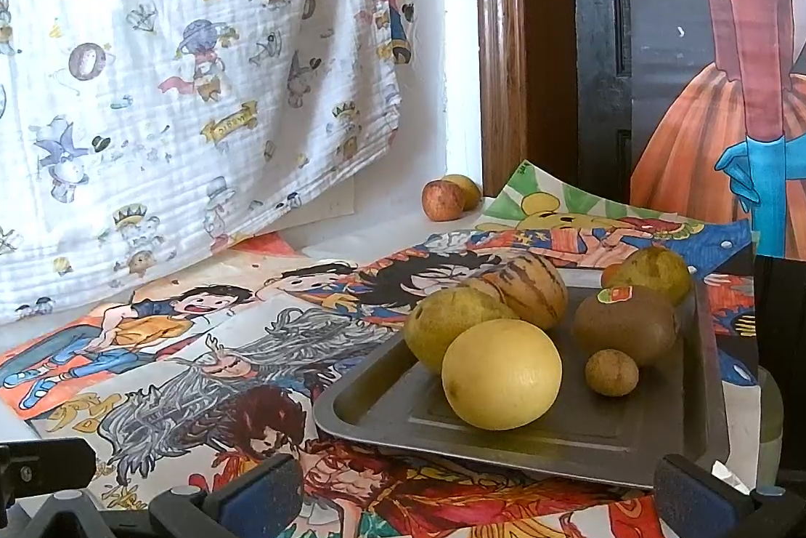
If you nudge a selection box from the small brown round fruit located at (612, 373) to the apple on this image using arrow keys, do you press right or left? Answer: left
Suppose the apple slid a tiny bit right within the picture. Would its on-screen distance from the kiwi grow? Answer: no
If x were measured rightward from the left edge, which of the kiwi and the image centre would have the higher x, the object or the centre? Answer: the object
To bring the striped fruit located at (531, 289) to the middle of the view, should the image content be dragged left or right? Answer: left
